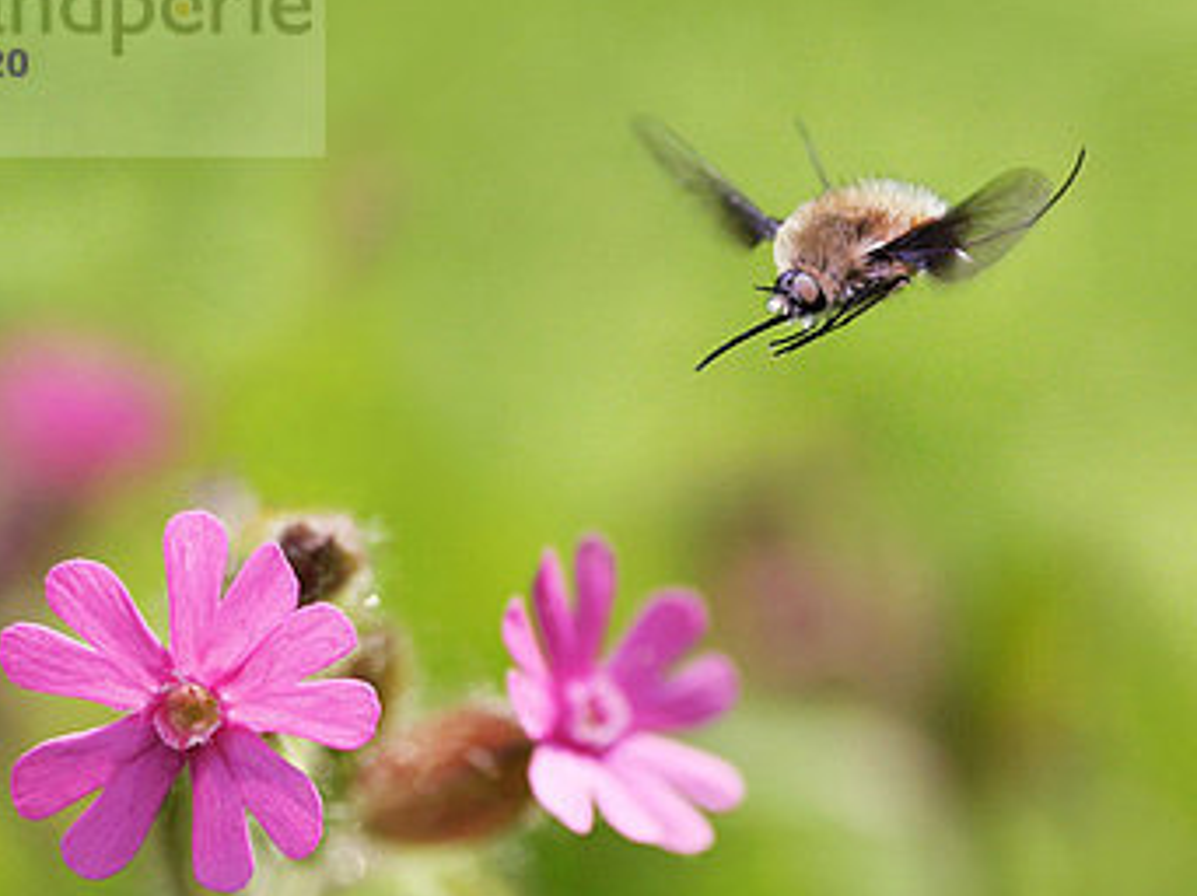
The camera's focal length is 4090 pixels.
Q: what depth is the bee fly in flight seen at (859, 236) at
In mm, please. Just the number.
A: 221
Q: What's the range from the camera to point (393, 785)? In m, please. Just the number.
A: 0.244
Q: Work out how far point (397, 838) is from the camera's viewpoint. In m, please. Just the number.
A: 0.245
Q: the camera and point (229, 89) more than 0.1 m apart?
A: Yes
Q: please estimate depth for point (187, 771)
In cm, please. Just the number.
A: 22.4
